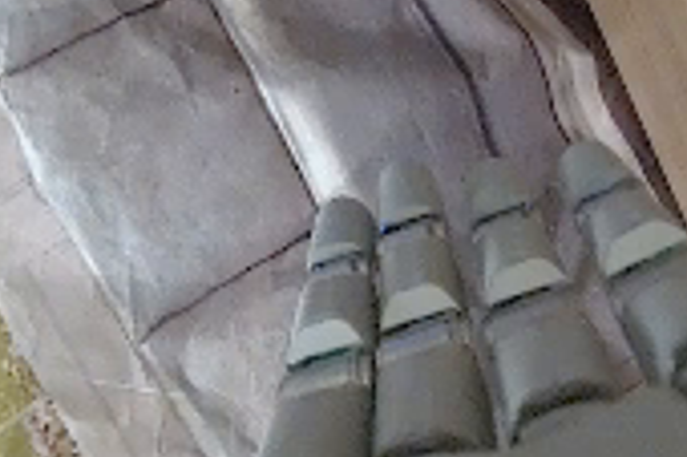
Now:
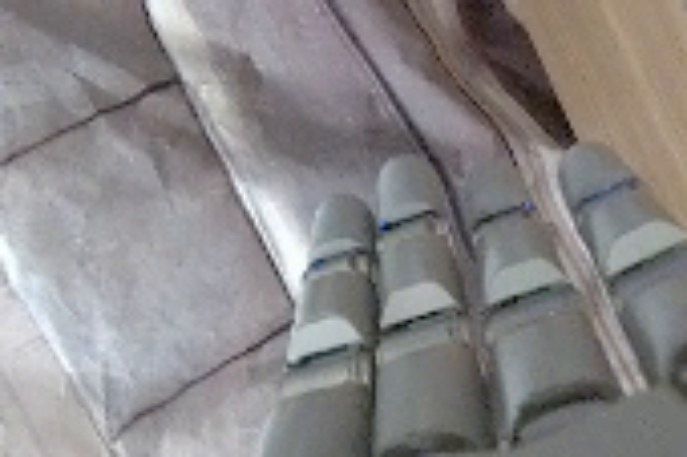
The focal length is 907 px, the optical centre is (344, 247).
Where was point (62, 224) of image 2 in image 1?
[87, 127]
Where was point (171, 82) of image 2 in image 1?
out of view
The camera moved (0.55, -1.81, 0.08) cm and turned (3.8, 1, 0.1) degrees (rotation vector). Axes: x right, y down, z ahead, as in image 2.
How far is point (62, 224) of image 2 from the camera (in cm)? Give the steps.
Same point in image 1: (87, 127)
Lens distortion: small, but non-square pixels can throw off triangulation
Estimated depth ≈ 56.9 cm
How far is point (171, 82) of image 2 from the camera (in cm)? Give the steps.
Same point in image 1: out of view, so can't triangulate
Estimated depth ≈ 61.1 cm
